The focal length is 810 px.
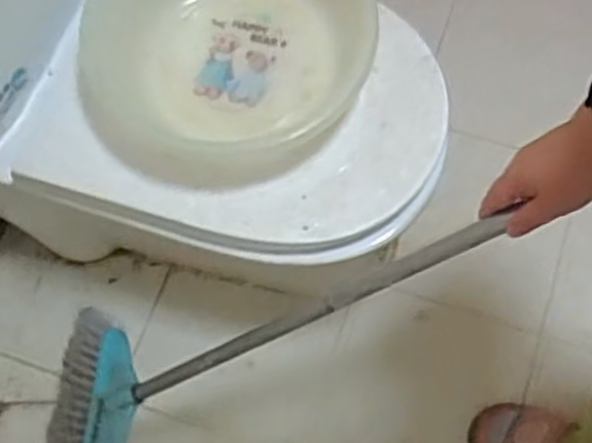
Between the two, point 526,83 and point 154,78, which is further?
point 526,83

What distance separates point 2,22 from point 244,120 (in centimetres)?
30.6

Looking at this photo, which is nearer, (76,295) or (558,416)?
(558,416)

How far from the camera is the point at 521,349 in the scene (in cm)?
125.9

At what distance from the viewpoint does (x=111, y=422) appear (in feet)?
3.15

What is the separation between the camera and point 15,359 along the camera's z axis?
1362 millimetres

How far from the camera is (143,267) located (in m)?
1.39

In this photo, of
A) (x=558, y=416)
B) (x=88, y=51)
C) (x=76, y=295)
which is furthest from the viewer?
(x=76, y=295)

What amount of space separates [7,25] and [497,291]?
807 millimetres

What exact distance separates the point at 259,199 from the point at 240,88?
0.14 m

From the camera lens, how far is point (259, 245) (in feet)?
2.99

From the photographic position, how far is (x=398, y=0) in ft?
5.32

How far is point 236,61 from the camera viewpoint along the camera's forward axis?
3.122 feet

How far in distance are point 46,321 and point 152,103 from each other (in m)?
0.60

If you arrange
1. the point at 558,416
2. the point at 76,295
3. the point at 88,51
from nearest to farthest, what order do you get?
the point at 88,51 → the point at 558,416 → the point at 76,295

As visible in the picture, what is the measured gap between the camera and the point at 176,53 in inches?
37.80

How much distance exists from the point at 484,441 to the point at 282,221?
55.8cm

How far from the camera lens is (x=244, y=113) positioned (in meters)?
0.93

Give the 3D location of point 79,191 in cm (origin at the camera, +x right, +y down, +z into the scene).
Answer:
(-24.5, -3.4, 93.5)

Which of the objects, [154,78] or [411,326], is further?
[411,326]

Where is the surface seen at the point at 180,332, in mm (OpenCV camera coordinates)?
(-191, 185, 1369)

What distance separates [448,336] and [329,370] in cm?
19.6

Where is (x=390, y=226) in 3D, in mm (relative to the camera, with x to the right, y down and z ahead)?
(109, 6, 918)
